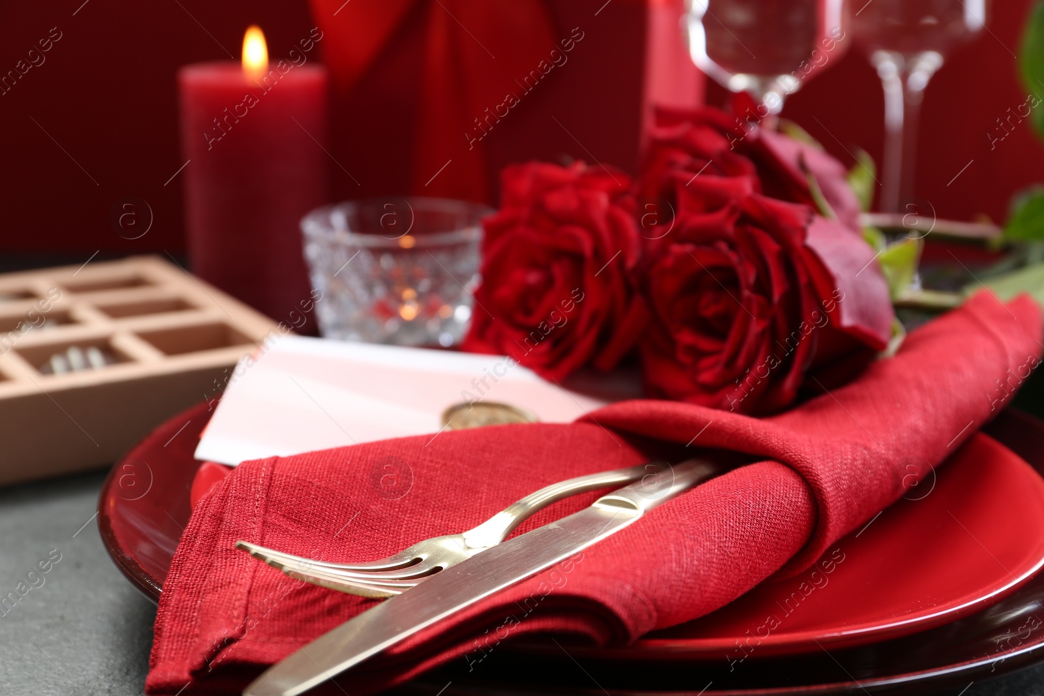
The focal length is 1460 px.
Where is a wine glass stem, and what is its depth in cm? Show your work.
Pixel: (901, 120)
Opposite edges: (892, 212), (909, 55)
Apparent size = sqrt((909 - 892)^2 + (212 - 55)^2) = 158 px
Real size: about 8.0 cm
Depth = focal length * real size / apparent size = 1460 * 8.0 / 158 = 73.9 cm
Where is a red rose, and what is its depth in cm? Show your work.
Pixel: (756, 299)
Opposite edges: (650, 311), (883, 280)
Apparent size = sqrt((883 - 650)^2 + (311 - 280)^2) = 235 px
Real size: about 6.8 cm
Depth = focal length * real size / apparent size = 1460 * 6.8 / 235 = 42.2 cm
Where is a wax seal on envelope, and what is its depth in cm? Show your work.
Pixel: (483, 415)
Opposite edges: (443, 417), (539, 419)
Apparent size = sqrt((539 - 443)^2 + (419 - 417)^2) = 96 px
Real size: about 2.9 cm
Depth = focal length * real size / apparent size = 1460 * 2.9 / 96 = 44.1 cm
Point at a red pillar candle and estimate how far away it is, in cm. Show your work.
Pixel: (255, 169)
Opposite edges: (253, 304), (257, 29)
Apparent size = sqrt((257 - 253)^2 + (304 - 29)^2) = 275 px
Real size: about 10.9 cm
Depth = focal length * real size / apparent size = 1460 * 10.9 / 275 = 57.9 cm
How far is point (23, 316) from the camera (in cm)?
52.1
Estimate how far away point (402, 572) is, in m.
0.32
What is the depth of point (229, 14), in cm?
70.0
